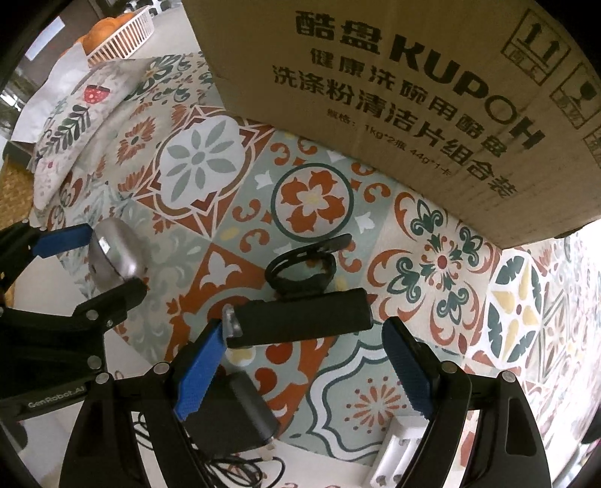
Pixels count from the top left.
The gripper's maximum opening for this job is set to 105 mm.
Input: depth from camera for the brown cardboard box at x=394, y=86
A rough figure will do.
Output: 3 inches.
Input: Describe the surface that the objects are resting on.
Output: a colourful tile-patterned tablecloth
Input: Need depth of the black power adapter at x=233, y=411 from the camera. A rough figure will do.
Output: 4 inches.
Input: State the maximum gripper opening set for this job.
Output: 105 mm
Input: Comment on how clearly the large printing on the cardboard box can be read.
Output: The large printing on the box is sharp enough to read clearly.
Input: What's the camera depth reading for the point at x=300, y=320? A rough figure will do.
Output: 4 inches.
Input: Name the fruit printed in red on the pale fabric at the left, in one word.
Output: strawberry
